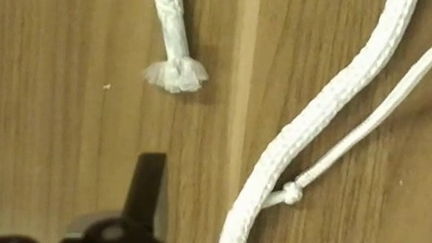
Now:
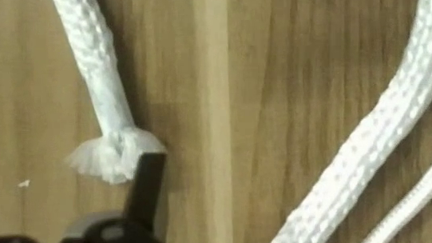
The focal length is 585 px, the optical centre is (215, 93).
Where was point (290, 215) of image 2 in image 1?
[283, 127]
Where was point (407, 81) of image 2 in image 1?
[372, 50]
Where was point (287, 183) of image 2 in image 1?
[285, 107]
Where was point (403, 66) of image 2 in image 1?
[371, 40]
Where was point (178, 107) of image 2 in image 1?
[219, 49]
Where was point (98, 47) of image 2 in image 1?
[173, 1]
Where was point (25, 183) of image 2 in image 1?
[107, 86]
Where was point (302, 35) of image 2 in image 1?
[309, 11]
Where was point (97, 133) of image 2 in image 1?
[163, 58]
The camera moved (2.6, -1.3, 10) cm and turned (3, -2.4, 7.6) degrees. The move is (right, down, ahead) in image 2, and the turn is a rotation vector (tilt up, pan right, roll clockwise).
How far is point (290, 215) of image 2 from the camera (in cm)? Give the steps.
In image 1: (283, 127)
Lens distortion: small
Without the rotation = (283, 127) rotated by (-3, 2.4, -7.6) degrees = (314, 147)
Disparity in y = 147 − 215 = -68 px
Pixels from centre = 147 − 93 = 54 px
Depth = (focal length × move down − pixels from centre × move ahead) ÷ disparity = (585 × (-1.3) − 54 × 10) ÷ (-68) = (-760.5 − 540) ÷ (-68) = -1300.5 ÷ (-68) = 19.1 cm
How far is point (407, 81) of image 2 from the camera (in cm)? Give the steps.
In image 1: (372, 50)
Lens distortion: small
Without the rotation = (372, 50) rotated by (-3, 2.4, -7.6) degrees = (393, 58)
Disparity in y = 58 − 81 = -23 px
Pixels from centre = 58 − 93 = -35 px
Depth = (focal length × move down − pixels from centre × move ahead) ÷ disparity = (585 × (-1.3) − (-35) × 10) ÷ (-23) = (-760.5 − (-350)) ÷ (-23) = -410.5 ÷ (-23) = 17.8 cm
